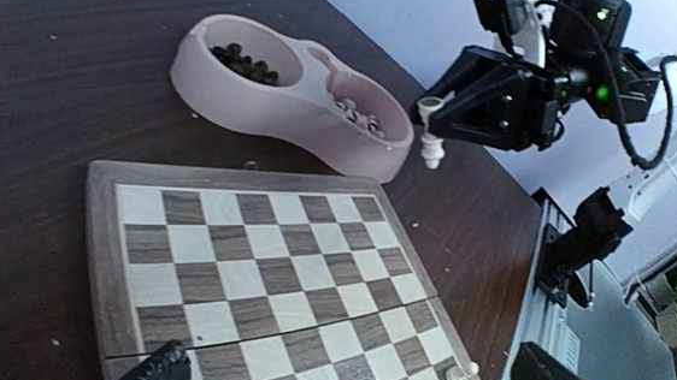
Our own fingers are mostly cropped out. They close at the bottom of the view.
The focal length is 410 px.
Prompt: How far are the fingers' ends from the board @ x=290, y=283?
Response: 0.199 m

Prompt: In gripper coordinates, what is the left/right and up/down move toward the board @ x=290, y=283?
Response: left 0.045 m and down 0.112 m

